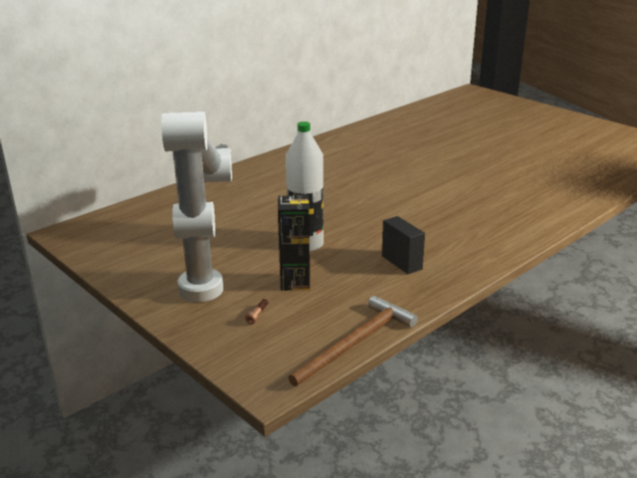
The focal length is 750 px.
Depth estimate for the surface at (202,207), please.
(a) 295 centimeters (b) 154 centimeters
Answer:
(b) 154 centimeters
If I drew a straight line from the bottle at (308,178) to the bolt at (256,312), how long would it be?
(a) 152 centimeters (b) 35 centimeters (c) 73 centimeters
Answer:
(b) 35 centimeters
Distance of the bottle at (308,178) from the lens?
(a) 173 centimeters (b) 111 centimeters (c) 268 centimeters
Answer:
(a) 173 centimeters
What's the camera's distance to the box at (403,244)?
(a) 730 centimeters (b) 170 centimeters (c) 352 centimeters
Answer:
(b) 170 centimeters
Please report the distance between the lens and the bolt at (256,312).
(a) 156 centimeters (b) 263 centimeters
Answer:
(a) 156 centimeters
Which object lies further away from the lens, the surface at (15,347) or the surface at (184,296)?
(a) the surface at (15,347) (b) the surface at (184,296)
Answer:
(a) the surface at (15,347)
